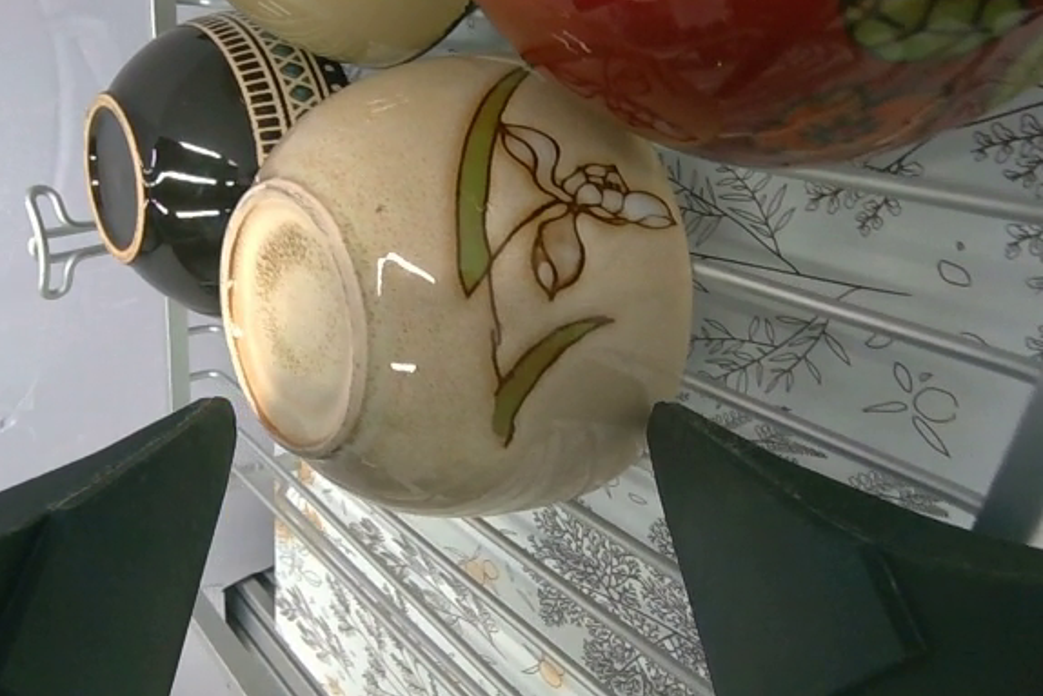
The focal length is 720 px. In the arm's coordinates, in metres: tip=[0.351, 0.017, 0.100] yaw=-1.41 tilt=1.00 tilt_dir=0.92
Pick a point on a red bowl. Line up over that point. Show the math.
Red bowl: pixel (758, 26)
Spot straight below the gripper: (440, 418)
Offset right in the image ≈ 0.065 m
Offset up in the image ≈ 0.068 m
Image right, in the arm's axes = (cos(yaw), sin(yaw)) = (cos(-1.41), sin(-1.41)) = (0.160, -0.987)
Image up, in the arm's axes = (-sin(yaw), cos(yaw)) = (0.987, 0.160)
Move = offset right × image right + offset up × image up = 0.065 × (0.160, -0.987) + 0.068 × (0.987, 0.160) = (0.078, -0.053) m
New position = tip + move = (0.351, 0.017) + (0.078, -0.053) = (0.429, -0.036) m
Length of the move = √(0.078² + (-0.053)²) = 0.094 m
Lined up to begin with (within 0.02 m)? 0.094 ≥ 0.02, so no
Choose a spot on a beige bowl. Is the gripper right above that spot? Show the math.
Beige bowl: pixel (455, 275)
Spot straight below the gripper: (440, 418)
Offset right in the image ≈ 0.014 m
Offset up in the image ≈ 0.032 m
Image right, in the arm's axes = (cos(yaw), sin(yaw)) = (cos(-1.41), sin(-1.41)) = (0.160, -0.987)
Image up, in the arm's axes = (-sin(yaw), cos(yaw)) = (0.987, 0.160)
Move = offset right × image right + offset up × image up = 0.014 × (0.160, -0.987) + 0.032 × (0.987, 0.160) = (0.034, -0.009) m
New position = tip + move = (0.351, 0.017) + (0.034, -0.009) = (0.385, 0.008) m
Length of the move = √(0.034² + (-0.009)²) = 0.035 m
Lined up (within 0.02 m)? 0.035 ≥ 0.02, so no
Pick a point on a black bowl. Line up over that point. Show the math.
Black bowl: pixel (193, 115)
Spot straight below the gripper: (440, 418)
Offset right in the image ≈ -0.104 m
Offset up in the image ≈ 0.066 m
Image right, in the arm's axes = (cos(yaw), sin(yaw)) = (cos(-1.41), sin(-1.41)) = (0.160, -0.987)
Image up, in the arm's axes = (-sin(yaw), cos(yaw)) = (0.987, 0.160)
Move = offset right × image right + offset up × image up = -0.104 × (0.160, -0.987) + 0.066 × (0.987, 0.160) = (0.049, 0.113) m
New position = tip + move = (0.351, 0.017) + (0.049, 0.113) = (0.400, 0.130) m
Length of the move = √(0.049² + 0.113²) = 0.123 m
Lined up to begin with (within 0.02 m)? 0.123 ≥ 0.02, so no
